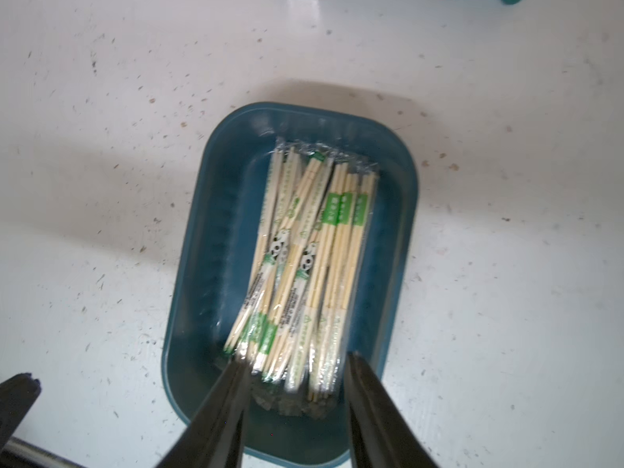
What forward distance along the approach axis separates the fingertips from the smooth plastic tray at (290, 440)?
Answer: approximately 0.064 meters
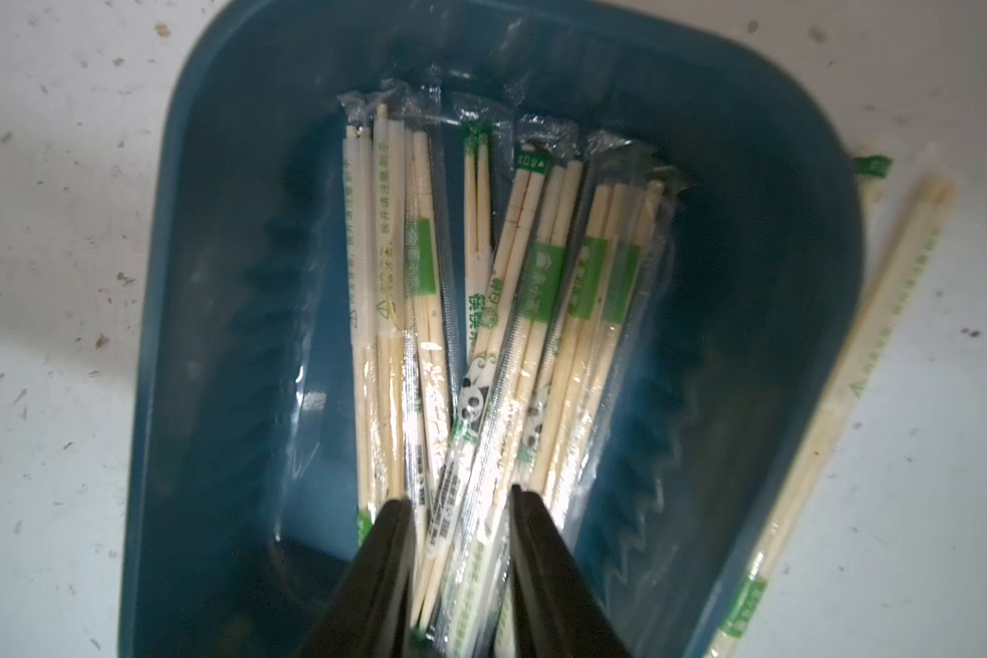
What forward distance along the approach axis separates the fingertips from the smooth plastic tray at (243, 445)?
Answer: approximately 0.056 meters
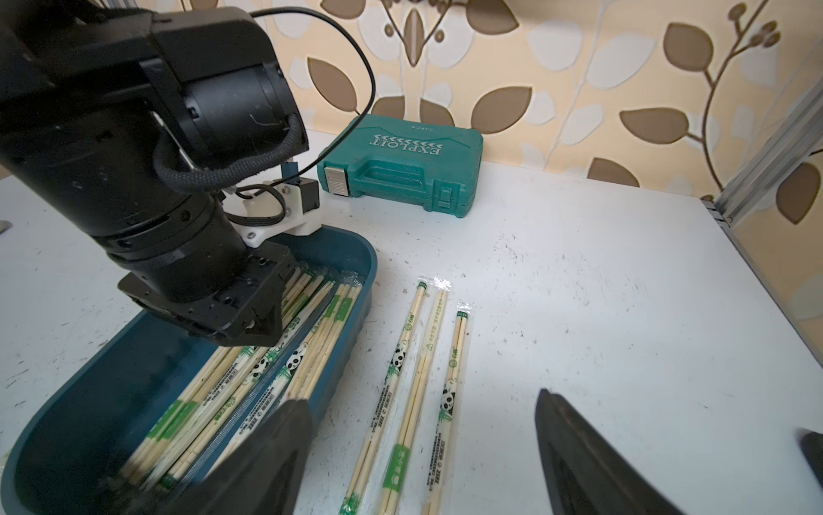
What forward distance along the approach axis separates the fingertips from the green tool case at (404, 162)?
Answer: approximately 0.398 meters
